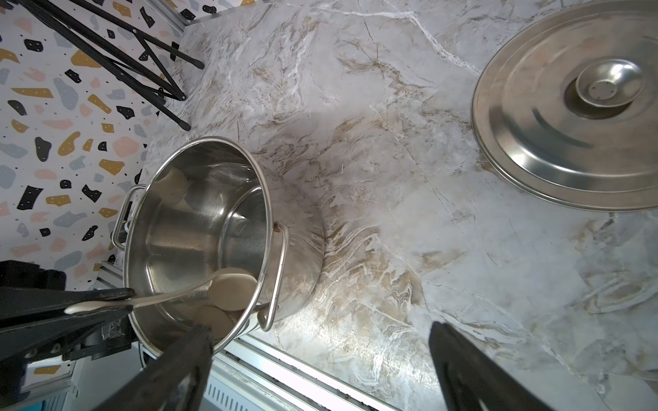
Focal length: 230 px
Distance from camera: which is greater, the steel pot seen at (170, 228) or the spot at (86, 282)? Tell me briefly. The spot at (86, 282), by depth.
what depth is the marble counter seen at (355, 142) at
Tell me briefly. About 0.41 metres.
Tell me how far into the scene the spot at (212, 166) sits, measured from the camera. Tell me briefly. Looks like 0.39 metres.
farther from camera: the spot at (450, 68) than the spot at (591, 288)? yes
